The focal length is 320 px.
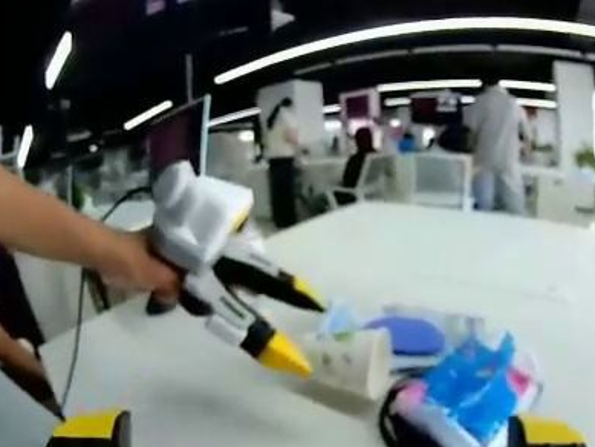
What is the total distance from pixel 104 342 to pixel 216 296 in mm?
331

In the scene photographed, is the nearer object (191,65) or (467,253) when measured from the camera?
(467,253)

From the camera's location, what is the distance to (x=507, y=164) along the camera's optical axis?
2.237 meters

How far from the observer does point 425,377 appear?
258 mm

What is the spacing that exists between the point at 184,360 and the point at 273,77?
237.03 inches

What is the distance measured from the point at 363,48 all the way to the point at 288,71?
1418 millimetres

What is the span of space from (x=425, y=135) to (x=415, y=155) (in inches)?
50.28

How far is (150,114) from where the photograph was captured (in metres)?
5.249

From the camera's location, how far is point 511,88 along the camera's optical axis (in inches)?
179.77

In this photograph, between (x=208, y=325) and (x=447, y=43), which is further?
(x=447, y=43)

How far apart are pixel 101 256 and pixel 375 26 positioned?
4493 mm

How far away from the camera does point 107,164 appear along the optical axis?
4.820 m

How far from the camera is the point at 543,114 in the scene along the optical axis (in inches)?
165.41

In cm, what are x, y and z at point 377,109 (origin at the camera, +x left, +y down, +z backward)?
(-86.3, -130.0, -341.6)

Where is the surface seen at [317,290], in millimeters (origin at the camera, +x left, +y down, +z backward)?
(-34, 114, -547)

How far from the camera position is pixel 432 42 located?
14.213 ft

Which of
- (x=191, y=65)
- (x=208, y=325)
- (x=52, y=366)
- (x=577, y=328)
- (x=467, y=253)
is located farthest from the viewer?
(x=191, y=65)

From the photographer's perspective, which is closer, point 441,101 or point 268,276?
point 268,276

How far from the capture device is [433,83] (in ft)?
17.123

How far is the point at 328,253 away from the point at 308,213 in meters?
3.247

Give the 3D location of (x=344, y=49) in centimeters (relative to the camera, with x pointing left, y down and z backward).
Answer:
(-77.6, -309.4, -510.4)

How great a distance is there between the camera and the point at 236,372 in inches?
13.69

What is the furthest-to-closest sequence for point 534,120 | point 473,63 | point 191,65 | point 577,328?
point 473,63 > point 534,120 > point 191,65 > point 577,328
